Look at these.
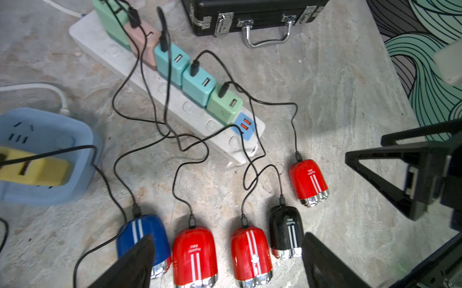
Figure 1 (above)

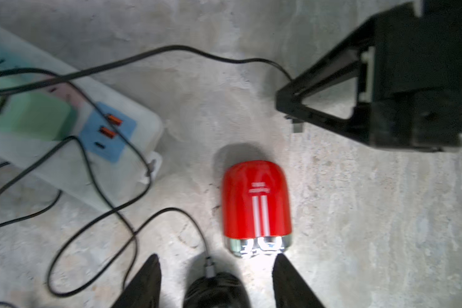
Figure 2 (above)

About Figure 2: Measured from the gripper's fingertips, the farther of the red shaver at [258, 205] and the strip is the strip.
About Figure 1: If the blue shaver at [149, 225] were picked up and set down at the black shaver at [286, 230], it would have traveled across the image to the right.
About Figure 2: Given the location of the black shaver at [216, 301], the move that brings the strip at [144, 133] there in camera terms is 5.5cm to the right, 11.8cm down and 0.3cm back.
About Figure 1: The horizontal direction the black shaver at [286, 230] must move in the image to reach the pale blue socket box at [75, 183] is left.
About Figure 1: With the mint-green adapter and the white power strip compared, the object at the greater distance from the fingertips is the white power strip.
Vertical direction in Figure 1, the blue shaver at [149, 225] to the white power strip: up.
